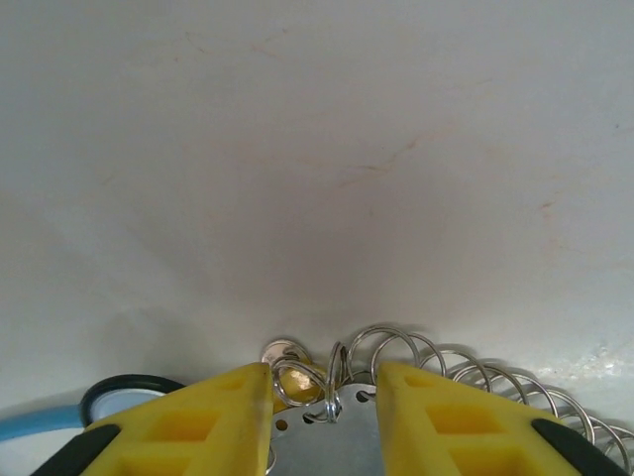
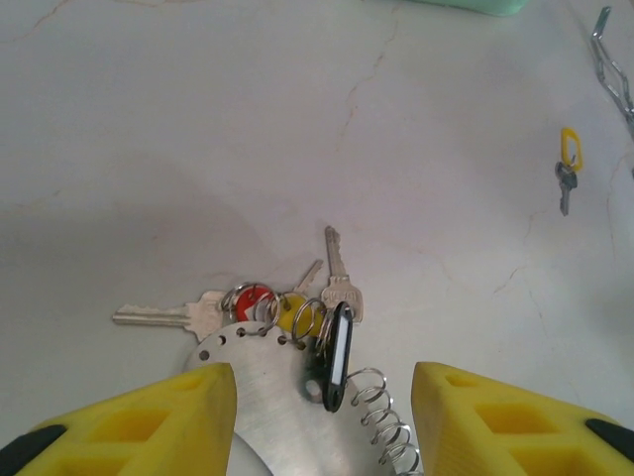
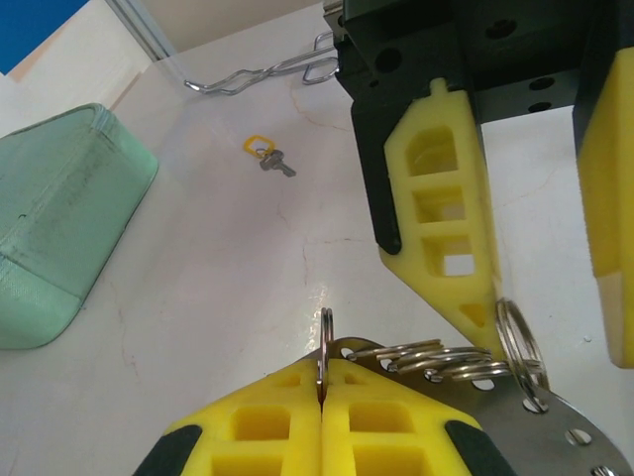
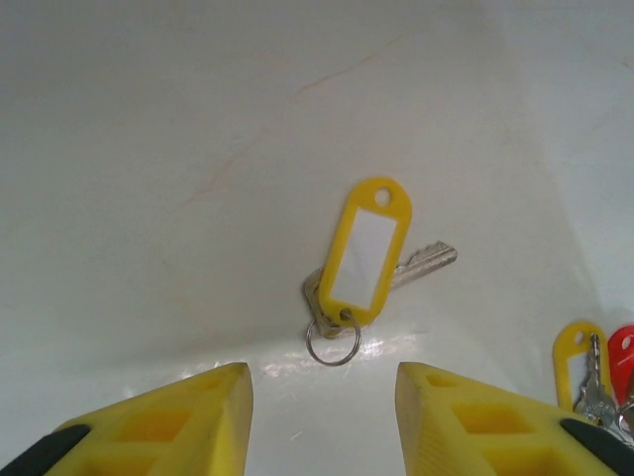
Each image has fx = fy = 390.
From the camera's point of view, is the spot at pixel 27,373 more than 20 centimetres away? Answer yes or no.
no
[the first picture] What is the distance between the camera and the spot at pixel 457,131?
roughly 11.2 centimetres
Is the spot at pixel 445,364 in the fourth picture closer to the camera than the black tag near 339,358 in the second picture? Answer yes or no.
yes
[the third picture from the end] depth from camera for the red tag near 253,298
roughly 18.1 centimetres
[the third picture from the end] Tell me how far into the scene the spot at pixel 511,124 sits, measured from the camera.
roughly 32.5 centimetres
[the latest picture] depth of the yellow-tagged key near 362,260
roughly 12.5 centimetres
